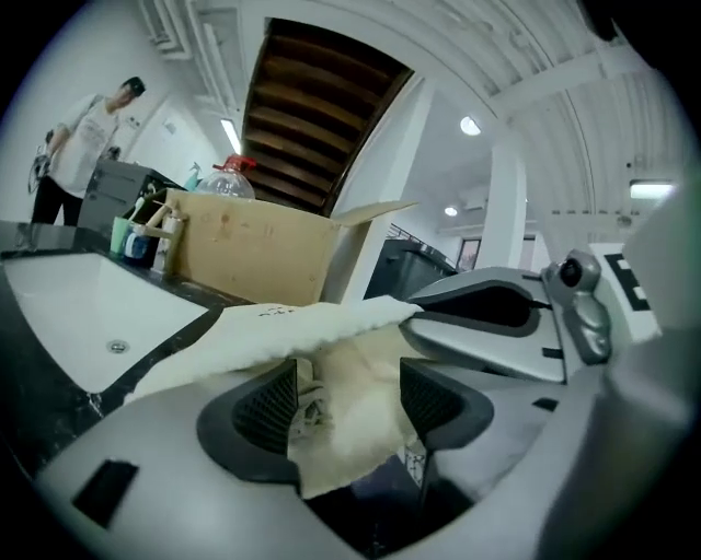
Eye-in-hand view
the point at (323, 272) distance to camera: 45.7 cm
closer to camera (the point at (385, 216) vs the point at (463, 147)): the point at (385, 216)
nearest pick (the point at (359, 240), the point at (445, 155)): the point at (359, 240)
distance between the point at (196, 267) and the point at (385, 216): 75.8 cm
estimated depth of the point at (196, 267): 36.7 cm
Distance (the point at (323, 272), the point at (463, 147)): 361.4 cm
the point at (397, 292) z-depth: 88.4 cm
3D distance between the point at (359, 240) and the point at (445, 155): 345.0 cm
